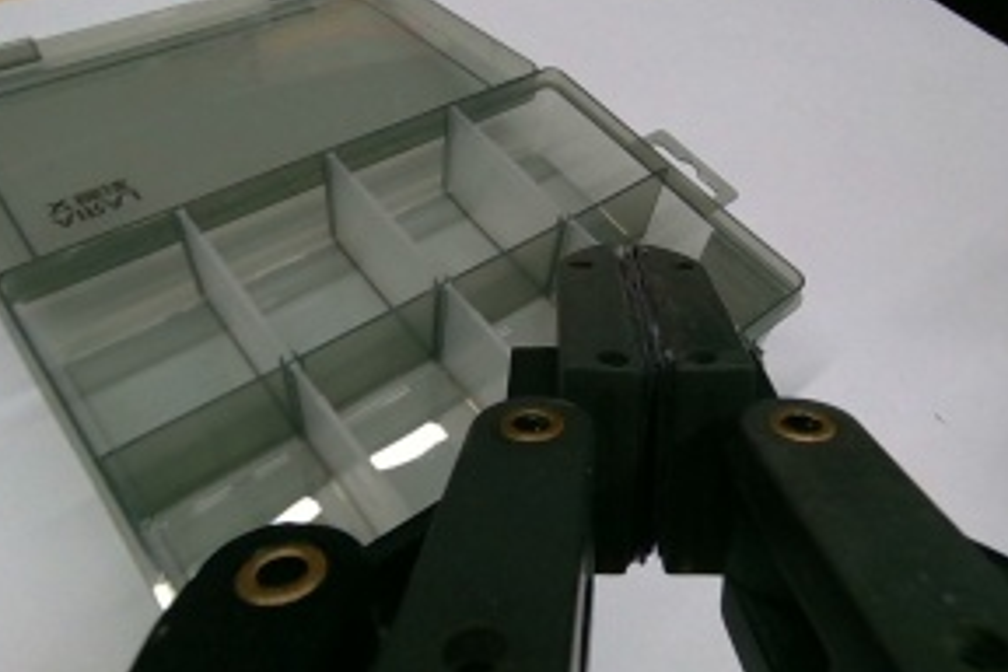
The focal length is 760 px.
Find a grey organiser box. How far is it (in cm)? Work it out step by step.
Location: (271, 183)
Edge pixels: (30, 361), (571, 80)
Size in the image = √((571 − 30)² + (361 − 80)²) = 610 px
True size ≈ 19.6 cm
Distance = focal length × true size ÷ size in the image = 760 × 19.6 ÷ 610 = 24.4 cm
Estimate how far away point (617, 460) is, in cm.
8.3
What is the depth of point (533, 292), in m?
0.263
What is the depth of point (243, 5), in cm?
33.7
